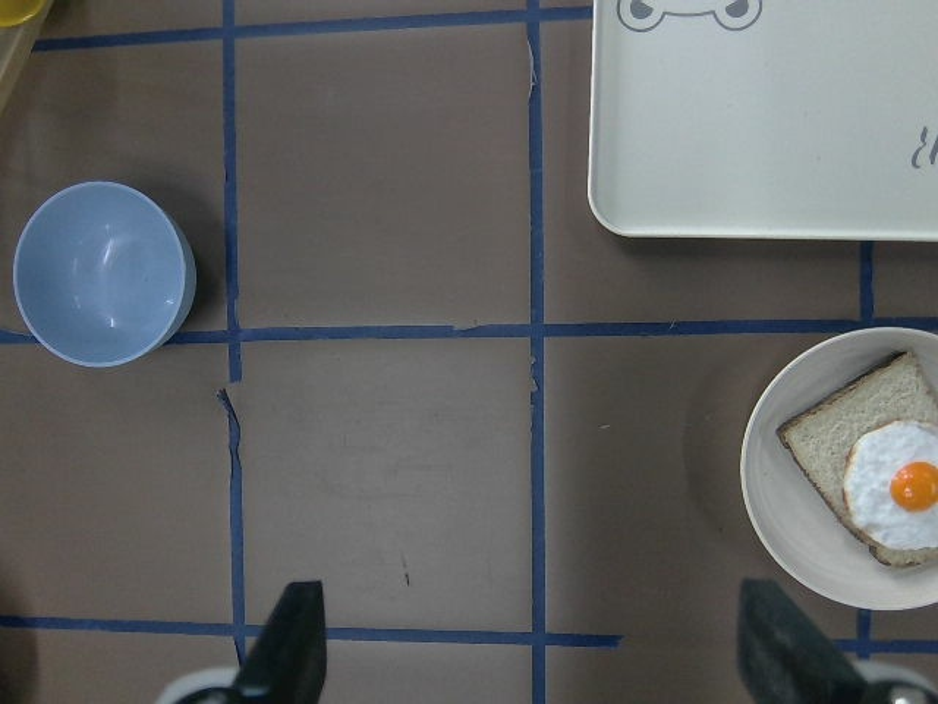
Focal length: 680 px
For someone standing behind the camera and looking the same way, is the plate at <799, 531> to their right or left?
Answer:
right
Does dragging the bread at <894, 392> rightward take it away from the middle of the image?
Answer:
yes
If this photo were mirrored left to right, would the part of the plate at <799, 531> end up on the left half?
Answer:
yes
